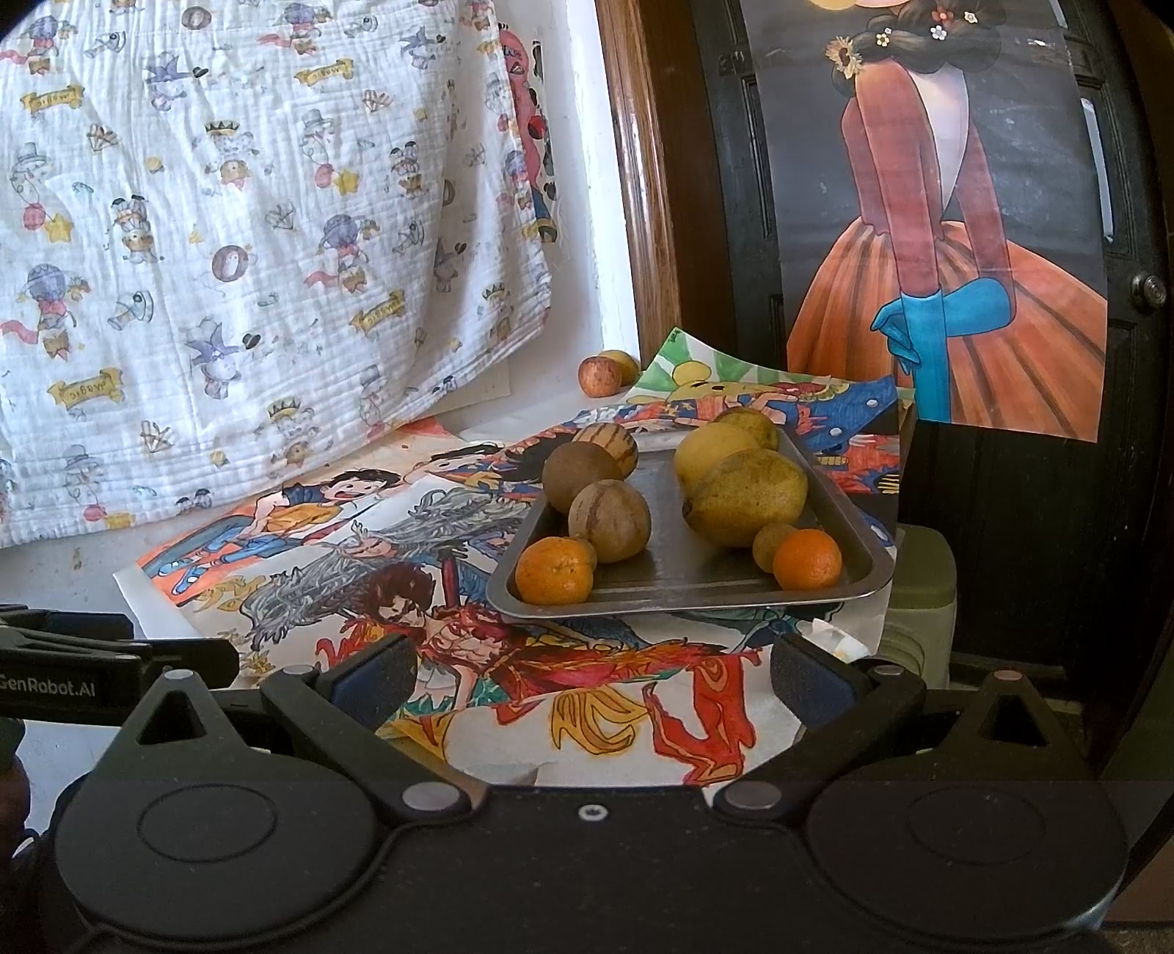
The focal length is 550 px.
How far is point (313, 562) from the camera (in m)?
0.339
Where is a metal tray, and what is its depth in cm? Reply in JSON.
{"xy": [682, 571], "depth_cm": 29.2}
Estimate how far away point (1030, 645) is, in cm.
80.7
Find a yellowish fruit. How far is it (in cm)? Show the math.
Position in the image: (711, 442)
Edge pixels: (675, 471), (740, 429)
Size in pixels = √((740 - 675)² + (471 - 429)²) = 77 px
True size ≈ 5.2 cm
Distance from the camera = focal length × true size / size in pixels = 550 × 5.2 / 77 = 37.1 cm
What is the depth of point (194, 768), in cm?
4.9
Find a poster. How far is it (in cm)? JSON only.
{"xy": [935, 173], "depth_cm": 63.4}
